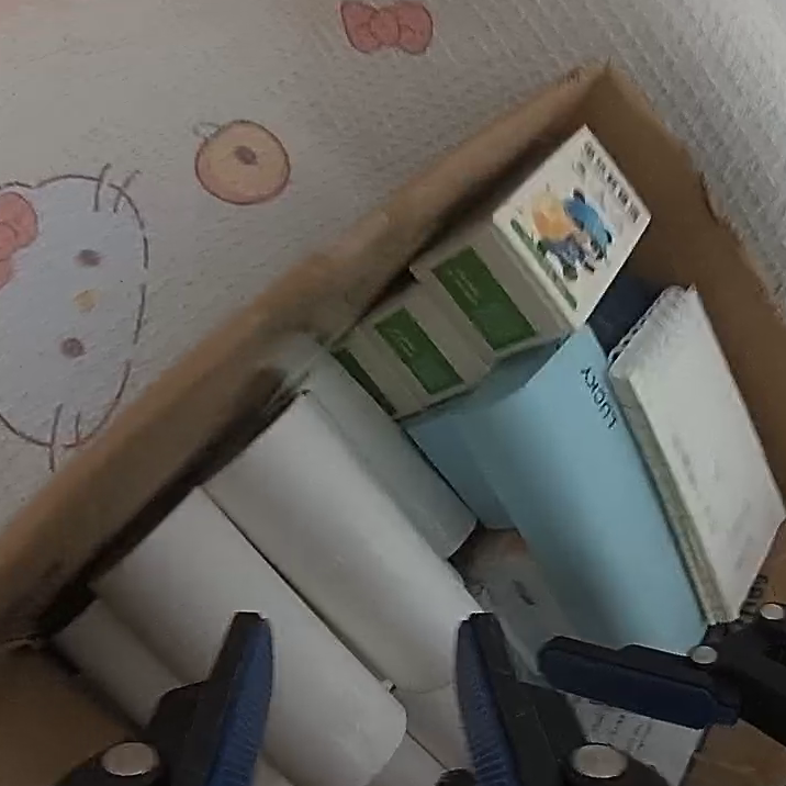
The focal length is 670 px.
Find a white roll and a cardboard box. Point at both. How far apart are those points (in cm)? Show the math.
White roll: at (299, 491), depth: about 19.9 cm
Cardboard box: at (31, 556), depth: about 11.1 cm
Offset in the image plane: about 4.1 cm
Depth offset = 19.9 - 11.1 = 8.8 cm
Distance = sqrt(offset in the image plane^2 + depth offset^2) = sqrt(4.1^2 + 8.8^2) = 9.7 cm
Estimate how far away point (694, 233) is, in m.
0.25
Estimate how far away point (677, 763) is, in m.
0.24
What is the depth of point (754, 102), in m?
0.23
